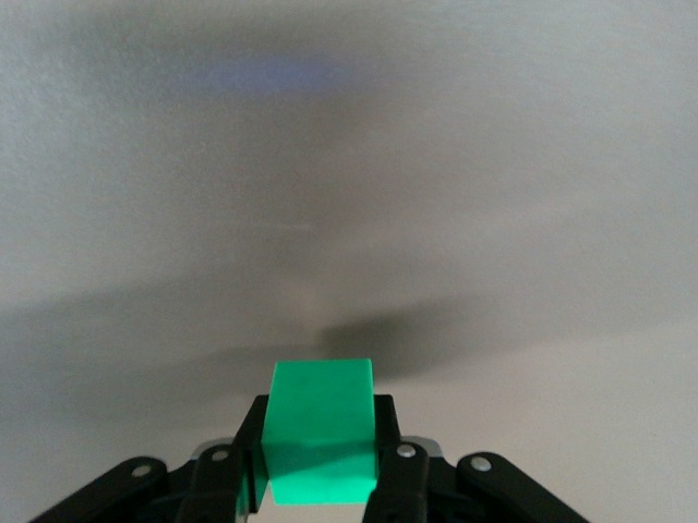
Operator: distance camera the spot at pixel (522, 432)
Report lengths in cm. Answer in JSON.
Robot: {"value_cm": 20.7}
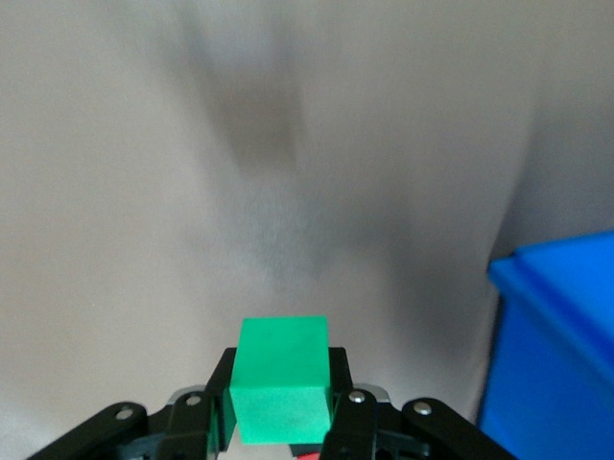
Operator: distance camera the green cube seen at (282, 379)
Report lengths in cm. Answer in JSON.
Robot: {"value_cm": 12.9}
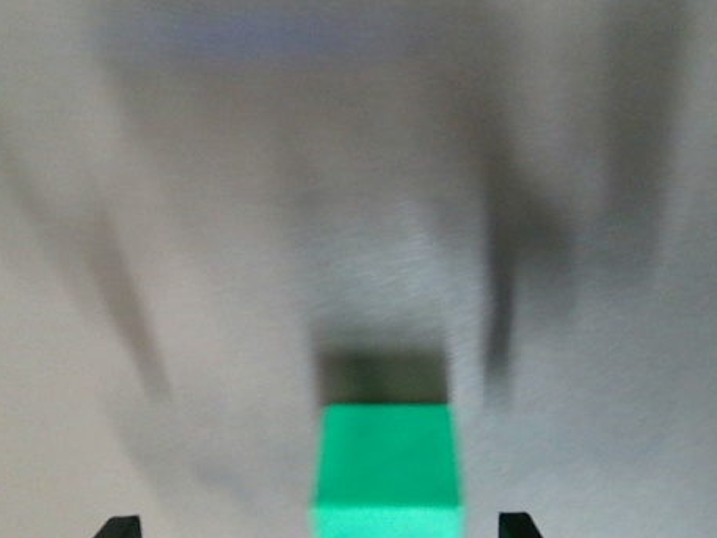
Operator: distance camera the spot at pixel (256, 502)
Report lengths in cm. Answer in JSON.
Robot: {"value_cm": 19.2}
